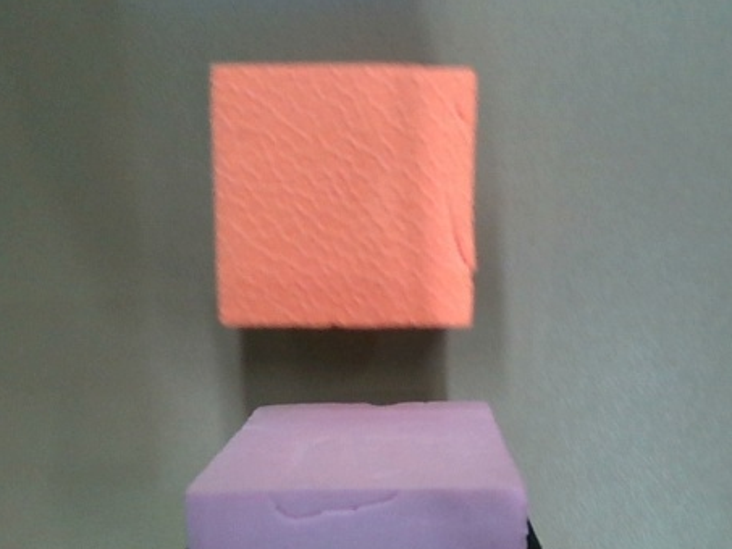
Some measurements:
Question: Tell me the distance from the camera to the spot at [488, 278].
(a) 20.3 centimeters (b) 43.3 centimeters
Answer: (a) 20.3 centimeters

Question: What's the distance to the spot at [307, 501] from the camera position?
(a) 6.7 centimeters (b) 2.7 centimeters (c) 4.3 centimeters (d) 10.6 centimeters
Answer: (d) 10.6 centimeters

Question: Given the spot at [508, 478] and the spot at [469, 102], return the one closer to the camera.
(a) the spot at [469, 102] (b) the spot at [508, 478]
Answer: (b) the spot at [508, 478]

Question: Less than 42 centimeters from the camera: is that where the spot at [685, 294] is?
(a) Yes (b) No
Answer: (a) Yes

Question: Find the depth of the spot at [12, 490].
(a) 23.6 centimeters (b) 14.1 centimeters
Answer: (a) 23.6 centimeters

